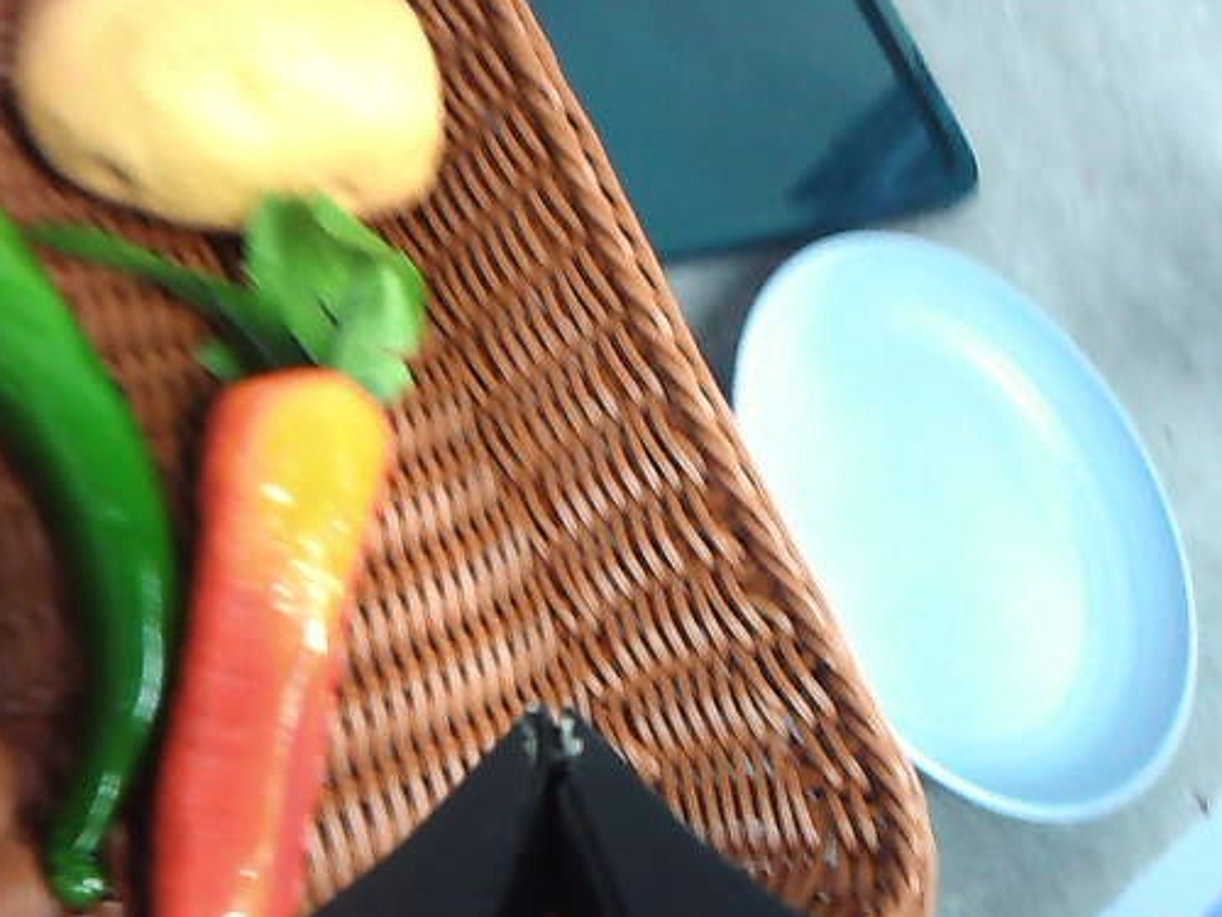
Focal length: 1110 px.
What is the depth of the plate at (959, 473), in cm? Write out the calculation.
True size ~ 21.0 cm
Edge pixels: (840, 238), (1125, 800)
Size in the image = sqrt((1125 - 840)**2 + (800 - 238)**2) = 630 px
Depth = focal length * true size / size in the image = 1110 * 21.0 / 630 = 37.0 cm
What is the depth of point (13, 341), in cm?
21.3
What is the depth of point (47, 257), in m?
0.254
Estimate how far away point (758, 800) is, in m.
0.266
